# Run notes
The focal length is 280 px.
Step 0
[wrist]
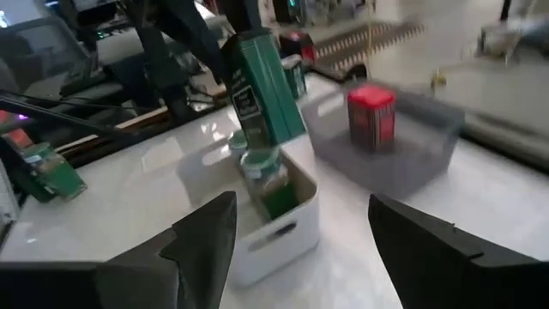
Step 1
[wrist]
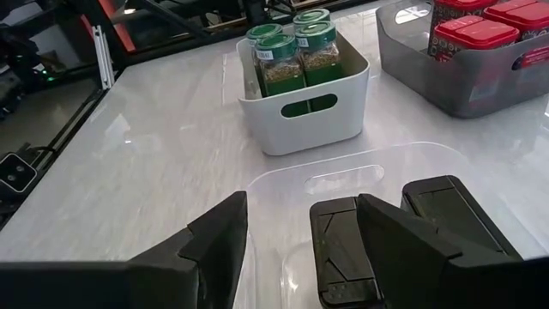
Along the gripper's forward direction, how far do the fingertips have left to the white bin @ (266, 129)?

0.197 meters.

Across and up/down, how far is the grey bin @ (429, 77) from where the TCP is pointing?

Move 0.171 meters right and 0.027 meters up to align with the grey bin @ (429, 77).

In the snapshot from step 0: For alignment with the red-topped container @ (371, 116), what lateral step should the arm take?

For the red-topped container @ (371, 116): 0.130 meters right.

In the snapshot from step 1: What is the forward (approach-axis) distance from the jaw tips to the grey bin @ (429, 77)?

0.244 meters forward.

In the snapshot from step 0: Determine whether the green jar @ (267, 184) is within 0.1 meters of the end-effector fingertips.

no

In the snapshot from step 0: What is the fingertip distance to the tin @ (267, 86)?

My estimate: 0.111 meters.

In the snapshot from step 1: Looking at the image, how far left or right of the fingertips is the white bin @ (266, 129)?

Approximately 0.021 meters left.

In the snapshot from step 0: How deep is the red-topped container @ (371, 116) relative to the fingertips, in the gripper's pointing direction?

Roughly 0.308 meters.

